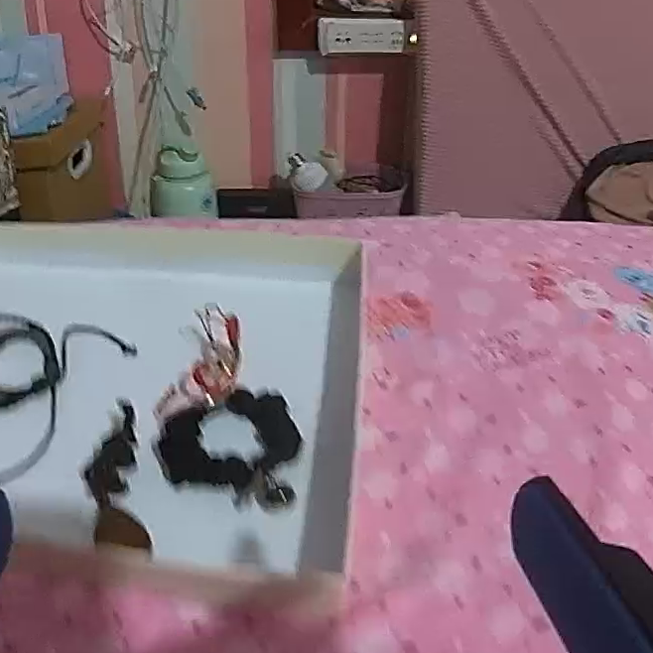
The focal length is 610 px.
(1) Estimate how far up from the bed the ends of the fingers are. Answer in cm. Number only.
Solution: 11.6
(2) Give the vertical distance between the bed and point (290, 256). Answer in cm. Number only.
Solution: 1.5
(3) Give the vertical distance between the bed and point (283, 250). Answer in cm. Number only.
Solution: 1.9
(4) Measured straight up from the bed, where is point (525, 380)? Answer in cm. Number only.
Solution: 0.0
